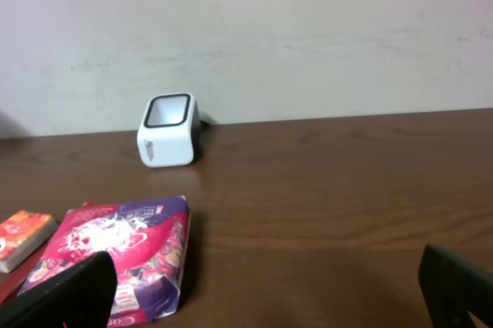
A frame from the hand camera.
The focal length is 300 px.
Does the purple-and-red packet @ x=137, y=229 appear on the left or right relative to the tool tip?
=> Left.
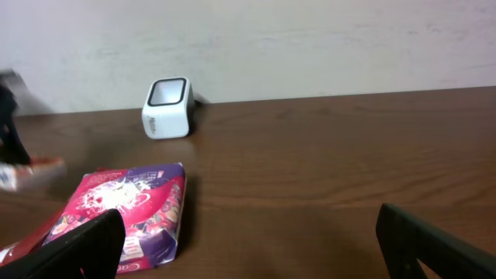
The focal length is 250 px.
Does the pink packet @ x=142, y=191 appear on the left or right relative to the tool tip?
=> Left.
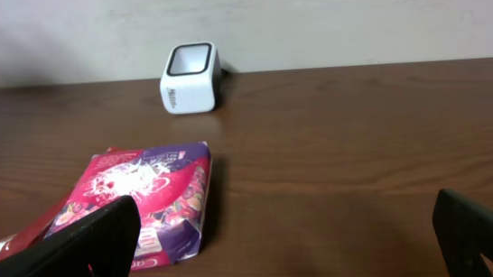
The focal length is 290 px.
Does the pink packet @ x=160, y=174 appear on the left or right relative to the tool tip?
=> Left.
